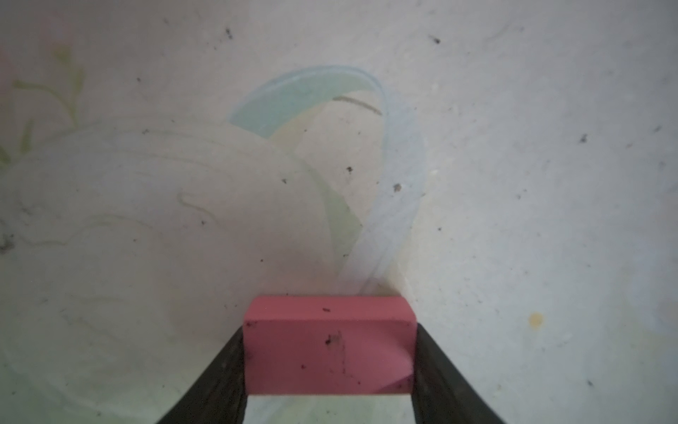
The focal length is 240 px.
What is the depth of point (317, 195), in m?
0.09
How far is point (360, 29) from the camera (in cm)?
8.5
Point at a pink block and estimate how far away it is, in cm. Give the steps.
Pixel: (321, 345)
Edge pixels: (244, 345), (414, 345)
Span in pixels = 414 − 244 = 170 px
True span ≈ 6.0 cm
Distance from the camera = focal length × true span / span in pixels = 240 × 6.0 / 170 = 8.5 cm
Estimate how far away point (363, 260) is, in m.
0.10
